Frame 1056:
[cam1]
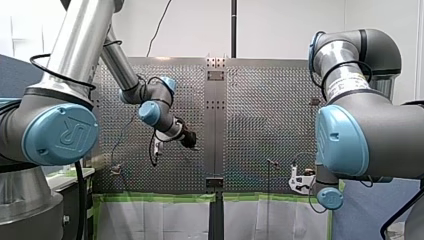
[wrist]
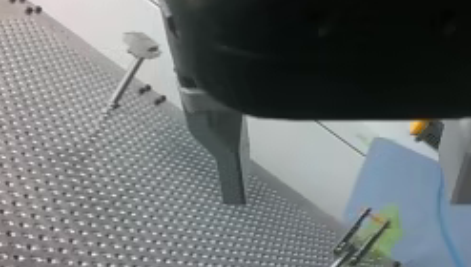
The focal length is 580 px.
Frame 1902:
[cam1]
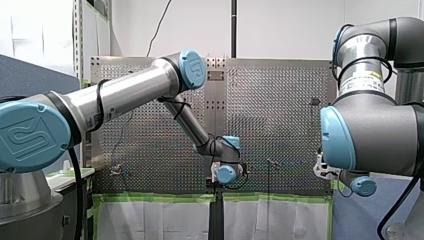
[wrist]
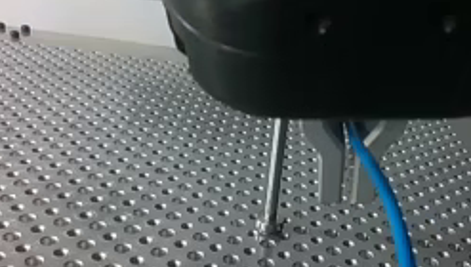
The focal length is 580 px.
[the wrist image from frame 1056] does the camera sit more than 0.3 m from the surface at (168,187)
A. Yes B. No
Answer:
A. Yes
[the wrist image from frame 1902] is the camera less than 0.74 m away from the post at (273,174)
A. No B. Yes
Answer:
B. Yes
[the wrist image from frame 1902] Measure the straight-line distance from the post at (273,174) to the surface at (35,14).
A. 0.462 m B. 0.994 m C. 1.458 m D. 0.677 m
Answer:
B. 0.994 m
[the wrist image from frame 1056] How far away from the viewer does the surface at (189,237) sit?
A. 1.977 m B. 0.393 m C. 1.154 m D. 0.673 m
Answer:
D. 0.673 m
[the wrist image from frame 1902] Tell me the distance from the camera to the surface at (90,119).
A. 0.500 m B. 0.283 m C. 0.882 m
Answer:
A. 0.500 m
